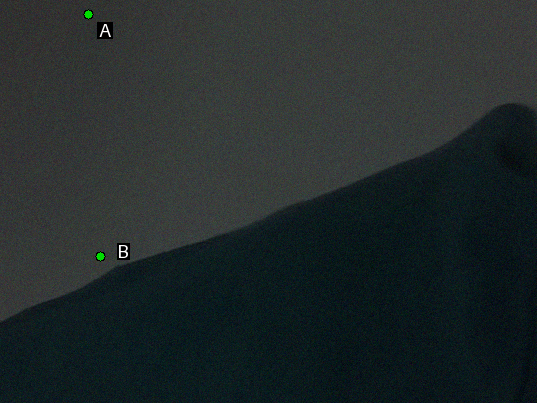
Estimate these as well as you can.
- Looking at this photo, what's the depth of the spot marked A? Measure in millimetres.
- approx. 674 millimeters
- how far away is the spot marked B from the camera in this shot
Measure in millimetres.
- approx. 458 millimeters
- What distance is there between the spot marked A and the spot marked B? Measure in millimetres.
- approx. 280 millimeters
